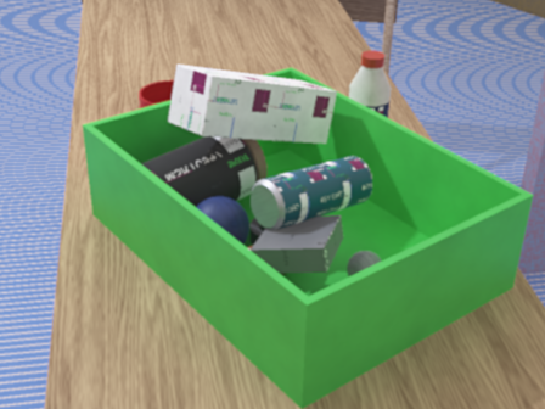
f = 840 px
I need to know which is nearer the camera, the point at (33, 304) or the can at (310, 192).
the can at (310, 192)
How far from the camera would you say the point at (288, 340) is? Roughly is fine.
approx. 73 cm
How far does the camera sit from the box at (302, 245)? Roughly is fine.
approx. 80 cm
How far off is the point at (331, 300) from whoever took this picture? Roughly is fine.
approx. 71 cm
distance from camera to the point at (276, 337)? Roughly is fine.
approx. 75 cm
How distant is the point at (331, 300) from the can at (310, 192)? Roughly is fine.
approx. 17 cm
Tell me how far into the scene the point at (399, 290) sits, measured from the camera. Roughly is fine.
approx. 76 cm
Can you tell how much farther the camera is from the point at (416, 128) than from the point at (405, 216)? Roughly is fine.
approx. 23 cm
